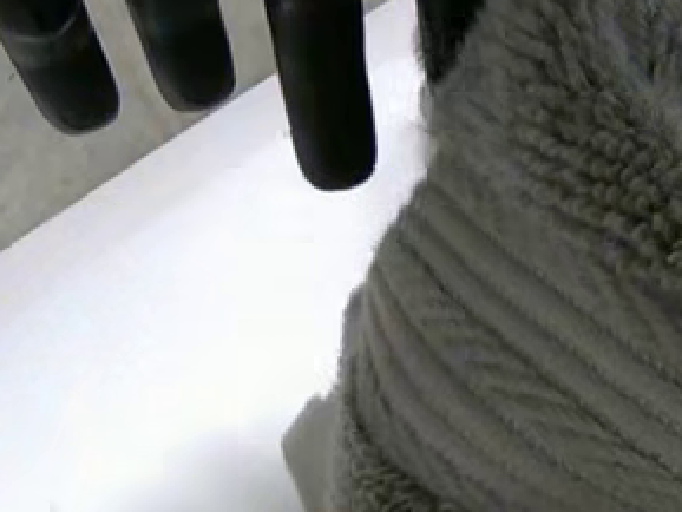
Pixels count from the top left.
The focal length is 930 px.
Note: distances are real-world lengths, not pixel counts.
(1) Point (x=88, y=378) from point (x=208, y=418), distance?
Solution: They're about 9.9 cm apart.
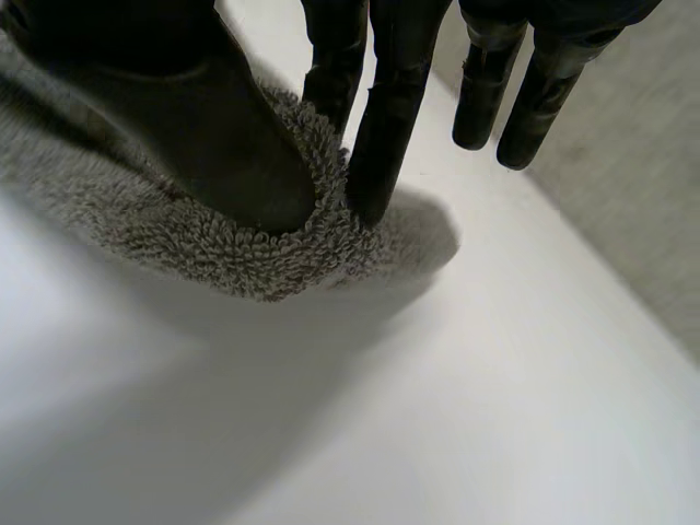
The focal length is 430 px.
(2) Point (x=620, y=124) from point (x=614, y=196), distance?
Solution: They're about 9.6 cm apart.
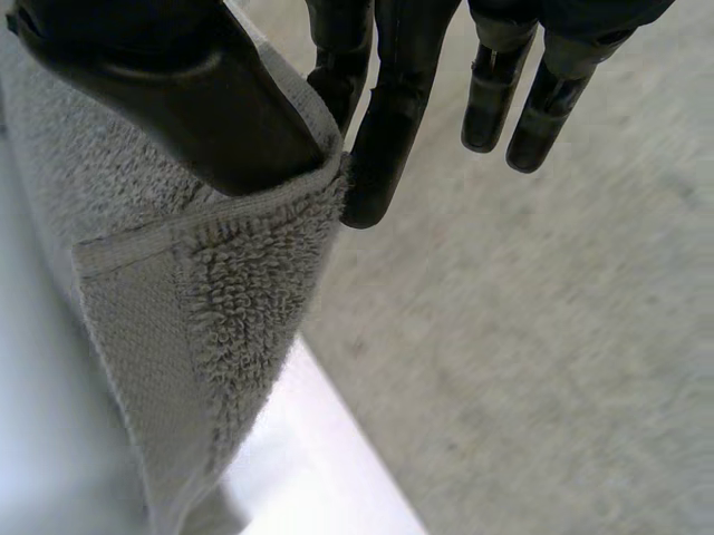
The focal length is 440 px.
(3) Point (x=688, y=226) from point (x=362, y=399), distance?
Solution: They're about 51.5 cm apart.
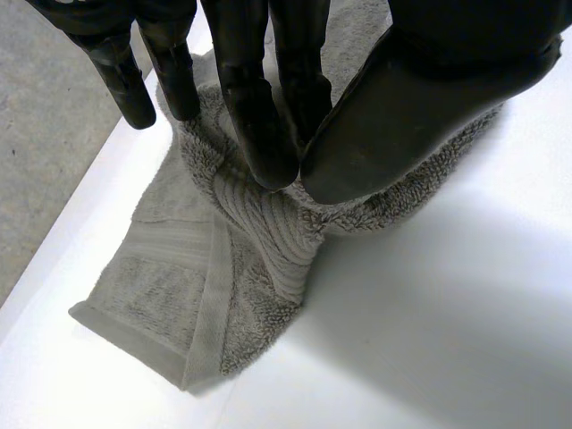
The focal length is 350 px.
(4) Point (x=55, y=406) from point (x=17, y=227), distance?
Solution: They're about 34.9 cm apart.
